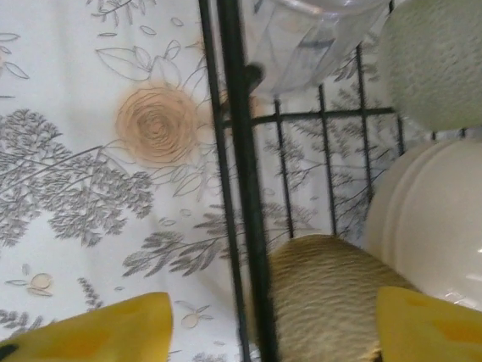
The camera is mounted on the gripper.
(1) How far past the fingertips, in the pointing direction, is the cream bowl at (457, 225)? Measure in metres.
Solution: 0.054 m
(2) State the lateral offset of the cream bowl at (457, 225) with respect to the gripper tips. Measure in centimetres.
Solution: right 8.3 cm
